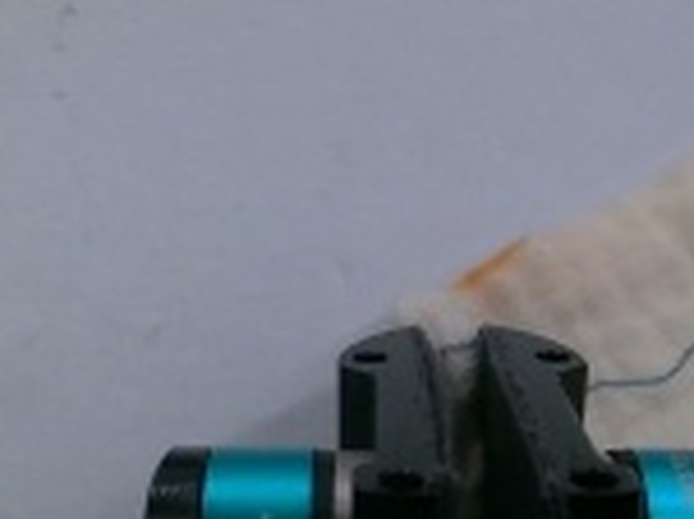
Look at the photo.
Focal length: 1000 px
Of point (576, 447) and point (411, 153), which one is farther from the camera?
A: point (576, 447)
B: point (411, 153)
B
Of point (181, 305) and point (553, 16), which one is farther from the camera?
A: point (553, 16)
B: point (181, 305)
A
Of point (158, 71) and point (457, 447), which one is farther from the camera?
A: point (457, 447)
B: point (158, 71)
B
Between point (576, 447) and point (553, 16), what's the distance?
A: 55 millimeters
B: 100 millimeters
B
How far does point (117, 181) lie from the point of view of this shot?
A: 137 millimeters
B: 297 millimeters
A
